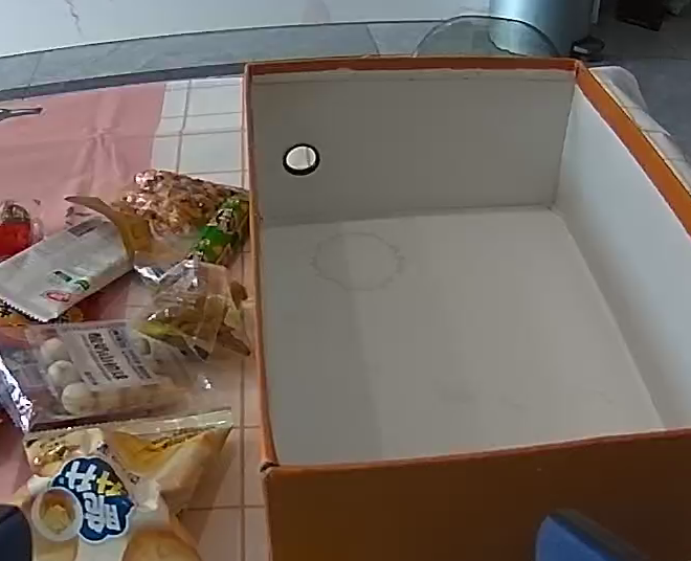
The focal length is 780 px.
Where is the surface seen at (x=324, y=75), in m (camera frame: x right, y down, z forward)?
(-0.012, -0.124, 0.467)

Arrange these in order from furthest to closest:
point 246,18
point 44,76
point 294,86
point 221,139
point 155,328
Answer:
point 246,18 > point 44,76 > point 221,139 > point 294,86 > point 155,328

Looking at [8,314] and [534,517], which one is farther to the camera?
[8,314]

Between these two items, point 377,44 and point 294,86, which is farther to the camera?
point 377,44

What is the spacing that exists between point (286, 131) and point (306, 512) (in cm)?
28.9

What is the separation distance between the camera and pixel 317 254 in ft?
1.663

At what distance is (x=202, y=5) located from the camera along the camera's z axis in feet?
5.891

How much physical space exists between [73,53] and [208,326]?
158.7cm

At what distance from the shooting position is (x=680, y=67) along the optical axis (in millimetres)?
1786

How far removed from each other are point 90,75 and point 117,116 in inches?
44.65

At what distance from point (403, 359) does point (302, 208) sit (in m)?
0.140

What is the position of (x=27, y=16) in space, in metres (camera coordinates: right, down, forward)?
(-0.757, -0.653, 1.722)

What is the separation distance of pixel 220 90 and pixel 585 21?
4.387 ft

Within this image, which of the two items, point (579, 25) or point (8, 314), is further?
point (579, 25)

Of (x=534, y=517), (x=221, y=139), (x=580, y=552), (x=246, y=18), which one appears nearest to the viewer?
(x=580, y=552)

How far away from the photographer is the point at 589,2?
5.649 feet

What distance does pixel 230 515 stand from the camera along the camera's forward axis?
0.358 meters

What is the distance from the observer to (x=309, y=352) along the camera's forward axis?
0.442 metres

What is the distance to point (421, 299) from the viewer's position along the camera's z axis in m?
0.476

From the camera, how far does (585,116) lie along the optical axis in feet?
1.587

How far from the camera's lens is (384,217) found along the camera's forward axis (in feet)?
1.760

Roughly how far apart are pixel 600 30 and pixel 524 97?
5.318 ft

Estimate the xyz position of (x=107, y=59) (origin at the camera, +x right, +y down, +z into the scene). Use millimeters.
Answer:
(-549, -526, 1735)
